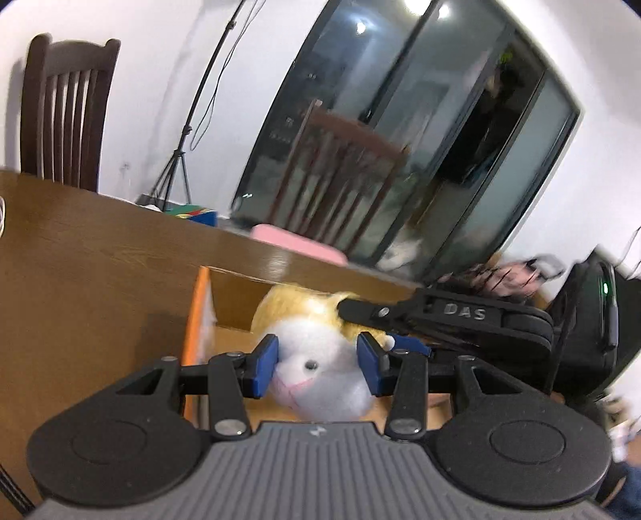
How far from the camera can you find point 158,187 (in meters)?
1.482

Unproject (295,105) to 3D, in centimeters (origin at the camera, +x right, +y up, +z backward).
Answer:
(-14.2, 96.4, -158.7)

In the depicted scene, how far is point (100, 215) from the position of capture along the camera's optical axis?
323 millimetres

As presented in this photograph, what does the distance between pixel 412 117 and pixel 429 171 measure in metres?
0.417

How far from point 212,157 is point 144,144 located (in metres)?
0.409

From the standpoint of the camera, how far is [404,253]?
2.536 m

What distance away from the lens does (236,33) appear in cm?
114.0

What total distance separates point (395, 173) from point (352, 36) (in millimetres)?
1072

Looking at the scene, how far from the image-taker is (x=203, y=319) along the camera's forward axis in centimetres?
22.0

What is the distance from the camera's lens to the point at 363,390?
13.1 centimetres

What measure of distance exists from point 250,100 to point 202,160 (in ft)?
1.446

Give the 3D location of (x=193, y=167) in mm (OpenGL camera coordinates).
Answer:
(-730, 585, -1563)

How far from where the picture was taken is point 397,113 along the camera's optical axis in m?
1.705

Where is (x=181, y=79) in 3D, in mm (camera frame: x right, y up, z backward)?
(-734, 1005, -1234)

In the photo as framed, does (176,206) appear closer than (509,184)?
Yes

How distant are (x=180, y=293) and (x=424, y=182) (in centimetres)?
201.8

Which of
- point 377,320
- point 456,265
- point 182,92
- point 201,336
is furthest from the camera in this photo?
point 456,265

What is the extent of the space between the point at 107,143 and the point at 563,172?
10.651ft

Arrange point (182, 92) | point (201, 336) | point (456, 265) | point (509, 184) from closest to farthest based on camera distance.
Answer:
1. point (201, 336)
2. point (182, 92)
3. point (509, 184)
4. point (456, 265)

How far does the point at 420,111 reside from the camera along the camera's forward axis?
1.707m

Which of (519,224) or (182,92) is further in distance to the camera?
(519,224)

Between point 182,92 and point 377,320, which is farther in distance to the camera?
point 182,92

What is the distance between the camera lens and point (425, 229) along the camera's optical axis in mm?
2415
